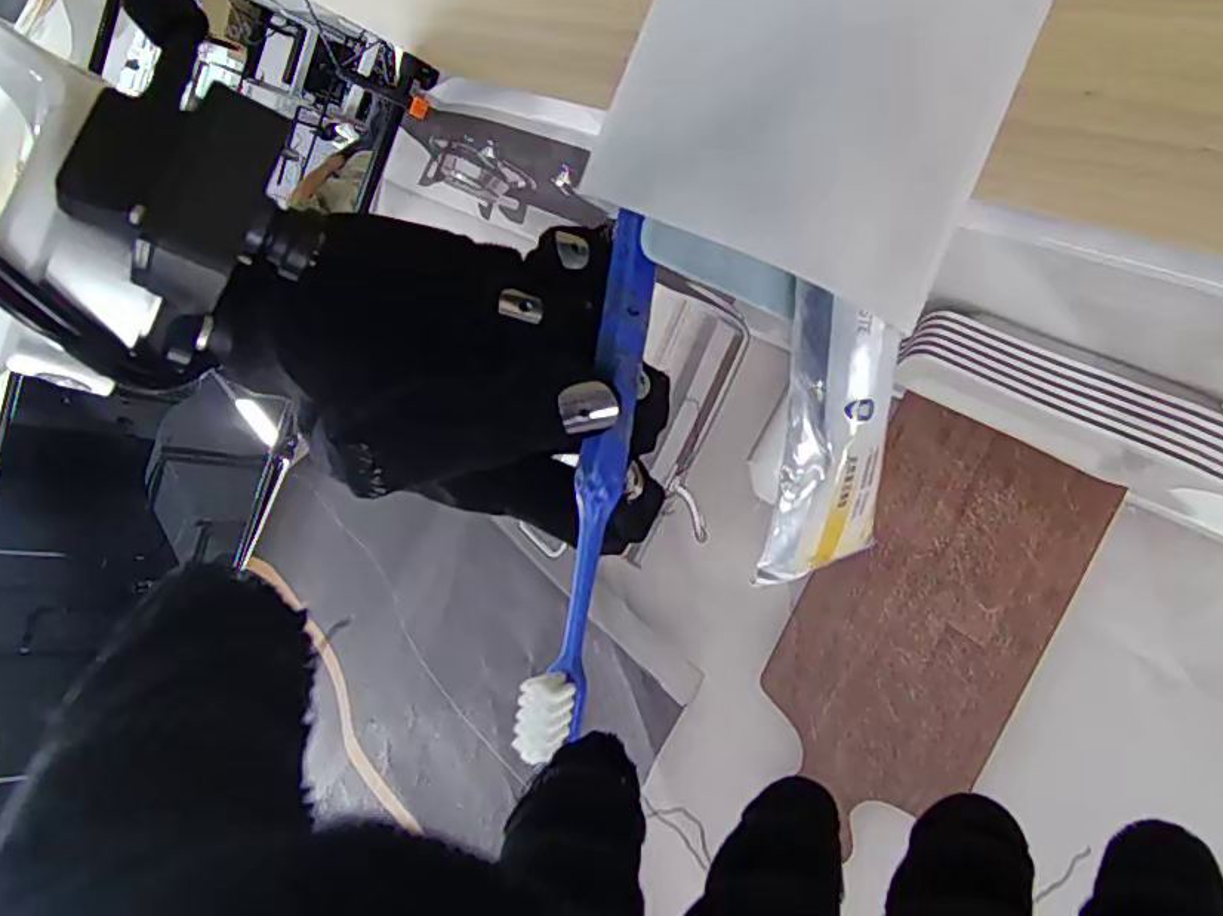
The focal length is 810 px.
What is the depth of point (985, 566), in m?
0.507
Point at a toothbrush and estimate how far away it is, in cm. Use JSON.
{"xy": [601, 443], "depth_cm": 24.1}
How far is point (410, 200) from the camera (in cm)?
106.6
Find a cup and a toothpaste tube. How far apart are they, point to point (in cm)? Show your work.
Cup: pixel (822, 74), depth ≈ 18.8 cm
Toothpaste tube: pixel (831, 443), depth ≈ 23.4 cm
Difference in the image plane ≈ 8.8 cm
Depth difference = 23.4 − 18.8 = 4.6 cm
Straight-line distance = √(difference in the image plane² + depth difference²) = √(8.8² + 4.6²) = 9.9 cm
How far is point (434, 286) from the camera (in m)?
0.241
